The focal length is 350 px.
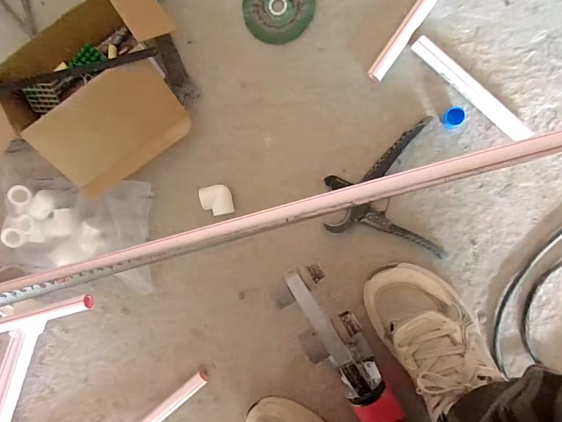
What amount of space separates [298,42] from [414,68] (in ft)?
0.512

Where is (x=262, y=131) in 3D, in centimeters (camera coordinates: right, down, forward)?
(-2.7, -10.8, 50.0)

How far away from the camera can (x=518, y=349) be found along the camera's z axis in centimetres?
48.7

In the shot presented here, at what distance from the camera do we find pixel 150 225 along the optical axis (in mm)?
495

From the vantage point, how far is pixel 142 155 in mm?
477

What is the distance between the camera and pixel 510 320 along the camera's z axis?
48.3cm

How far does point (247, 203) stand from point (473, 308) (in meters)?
0.341

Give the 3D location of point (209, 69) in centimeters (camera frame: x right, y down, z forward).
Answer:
(-10.1, -19.4, 50.3)

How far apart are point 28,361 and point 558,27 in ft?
2.763

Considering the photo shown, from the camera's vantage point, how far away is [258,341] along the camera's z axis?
20.11 inches

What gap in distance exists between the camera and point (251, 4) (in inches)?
19.43

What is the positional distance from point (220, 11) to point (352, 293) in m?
0.429

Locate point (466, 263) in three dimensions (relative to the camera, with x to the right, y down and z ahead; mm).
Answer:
(250, 72, 488)

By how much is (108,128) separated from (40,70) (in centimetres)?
13.5

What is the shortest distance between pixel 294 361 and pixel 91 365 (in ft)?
1.043

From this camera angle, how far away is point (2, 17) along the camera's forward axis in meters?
0.516

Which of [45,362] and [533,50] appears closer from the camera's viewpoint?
[533,50]

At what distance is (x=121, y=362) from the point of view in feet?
1.718

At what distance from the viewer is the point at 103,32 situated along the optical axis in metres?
0.481
